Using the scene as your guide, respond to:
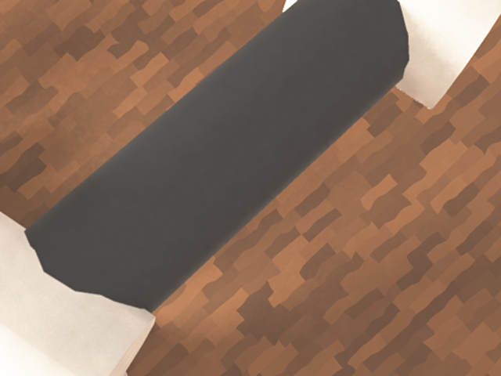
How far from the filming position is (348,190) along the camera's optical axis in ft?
2.893

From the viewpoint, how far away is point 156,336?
0.862 metres

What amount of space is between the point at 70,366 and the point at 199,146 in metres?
0.141

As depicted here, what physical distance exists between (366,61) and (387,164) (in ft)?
1.019

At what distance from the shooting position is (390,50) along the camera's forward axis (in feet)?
1.944

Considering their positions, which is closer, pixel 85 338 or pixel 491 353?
pixel 85 338

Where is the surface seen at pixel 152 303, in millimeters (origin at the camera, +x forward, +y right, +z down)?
(540, -55, 64)

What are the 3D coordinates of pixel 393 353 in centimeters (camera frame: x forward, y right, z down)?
(86.4, 12.7, 14.7)

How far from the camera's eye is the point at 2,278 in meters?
0.492

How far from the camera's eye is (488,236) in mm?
879

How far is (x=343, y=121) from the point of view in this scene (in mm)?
588

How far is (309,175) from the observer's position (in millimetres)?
883

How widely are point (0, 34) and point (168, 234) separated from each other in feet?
1.451

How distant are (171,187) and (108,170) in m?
0.039

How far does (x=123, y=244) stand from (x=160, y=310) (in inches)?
14.03

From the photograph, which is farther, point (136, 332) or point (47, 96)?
point (47, 96)

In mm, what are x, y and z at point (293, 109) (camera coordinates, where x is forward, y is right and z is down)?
(562, 25, -45)

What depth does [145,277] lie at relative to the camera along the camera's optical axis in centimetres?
52.5

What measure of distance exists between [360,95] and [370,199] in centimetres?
30.2

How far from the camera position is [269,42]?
0.579 meters

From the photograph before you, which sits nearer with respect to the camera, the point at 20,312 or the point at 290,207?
the point at 20,312
